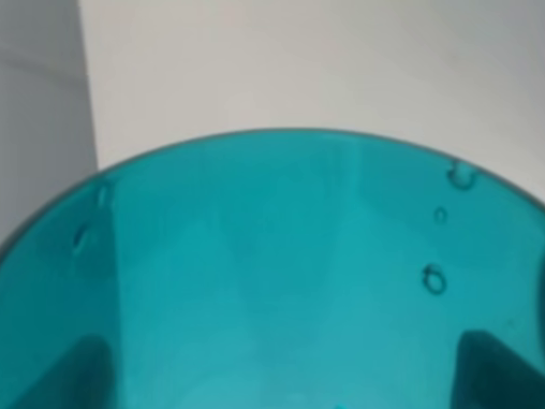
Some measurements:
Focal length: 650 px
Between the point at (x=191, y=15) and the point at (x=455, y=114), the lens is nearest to the point at (x=455, y=114).
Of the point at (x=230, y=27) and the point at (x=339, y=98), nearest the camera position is the point at (x=339, y=98).
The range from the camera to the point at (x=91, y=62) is forty-six centimetres.
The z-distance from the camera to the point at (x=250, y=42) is thirty-seven centimetres.
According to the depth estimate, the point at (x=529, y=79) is twenty-seven centimetres from the camera.
